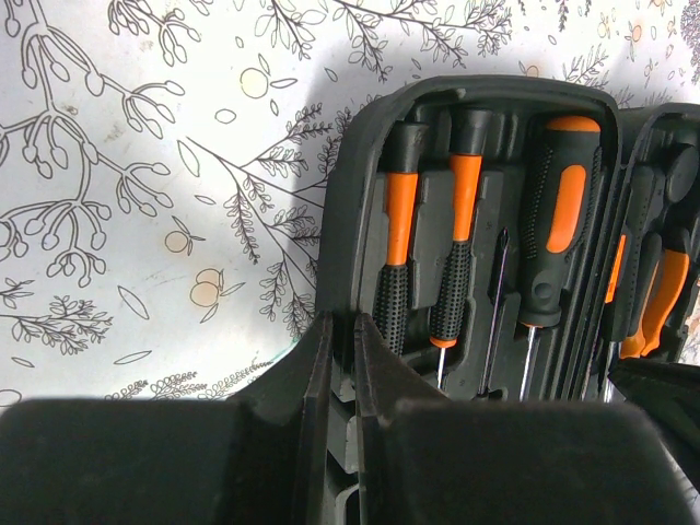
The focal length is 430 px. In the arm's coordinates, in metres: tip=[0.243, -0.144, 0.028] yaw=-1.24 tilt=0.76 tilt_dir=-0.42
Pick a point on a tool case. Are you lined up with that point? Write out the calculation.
Tool case: at (427, 109)
Spot straight below the gripper: (313, 300)
Offset right in the image ≈ 0.033 m
Offset up in the image ≈ 0.070 m
Image right, in the arm's axes = (cos(yaw), sin(yaw)) = (cos(-1.24), sin(-1.24)) = (0.325, -0.946)
Image up, in the arm's axes = (-sin(yaw), cos(yaw)) = (0.946, 0.325)
Move = offset right * image right + offset up * image up = 0.033 * (0.325, -0.946) + 0.070 * (0.946, 0.325) = (0.077, -0.008) m
Target = tip + move = (0.243, -0.144) + (0.077, -0.008) = (0.320, -0.152) m
Distance to move = sqrt(0.077^2 + (-0.008)^2) = 0.077 m
Lined up (within 0.02 m)? 0.077 >= 0.02, so no
